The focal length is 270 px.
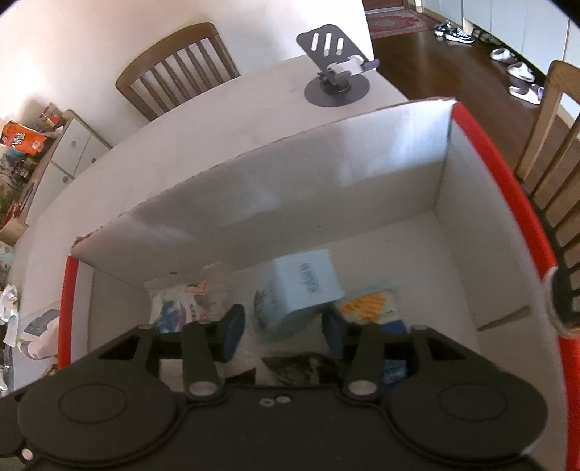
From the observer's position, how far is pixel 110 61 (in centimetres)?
70.5

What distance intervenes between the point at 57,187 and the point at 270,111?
0.920 m

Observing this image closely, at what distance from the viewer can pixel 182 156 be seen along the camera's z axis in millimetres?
334

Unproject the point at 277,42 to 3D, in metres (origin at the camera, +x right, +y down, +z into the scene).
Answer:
(-0.026, -0.800, 0.830)

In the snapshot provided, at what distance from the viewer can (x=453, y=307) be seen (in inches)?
6.28

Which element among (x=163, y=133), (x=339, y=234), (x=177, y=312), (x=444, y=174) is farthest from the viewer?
(x=163, y=133)

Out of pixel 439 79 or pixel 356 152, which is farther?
pixel 439 79

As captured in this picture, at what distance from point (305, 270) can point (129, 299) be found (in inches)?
7.00

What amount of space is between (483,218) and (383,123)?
7.1cm

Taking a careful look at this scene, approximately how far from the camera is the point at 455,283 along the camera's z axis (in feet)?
0.541

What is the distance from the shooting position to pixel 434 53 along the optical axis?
1.314m

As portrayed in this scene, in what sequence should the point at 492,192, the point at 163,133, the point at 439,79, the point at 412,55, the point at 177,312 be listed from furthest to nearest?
the point at 412,55 > the point at 439,79 > the point at 163,133 > the point at 177,312 > the point at 492,192

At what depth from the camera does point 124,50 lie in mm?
691

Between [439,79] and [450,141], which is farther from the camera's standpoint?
[439,79]

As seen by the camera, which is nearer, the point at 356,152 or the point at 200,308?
the point at 356,152

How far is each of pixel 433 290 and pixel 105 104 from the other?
1.305 meters

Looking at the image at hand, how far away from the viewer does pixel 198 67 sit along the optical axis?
83.4 centimetres

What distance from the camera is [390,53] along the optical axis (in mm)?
1420

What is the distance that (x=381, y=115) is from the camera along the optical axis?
11.2cm

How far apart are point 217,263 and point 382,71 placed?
174.0 centimetres

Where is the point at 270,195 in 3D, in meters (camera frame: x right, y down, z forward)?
(-0.008, -0.030, 0.155)

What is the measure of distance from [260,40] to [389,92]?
85.3 cm

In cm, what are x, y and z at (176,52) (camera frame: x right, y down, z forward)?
(-39.7, -71.9, 74.3)
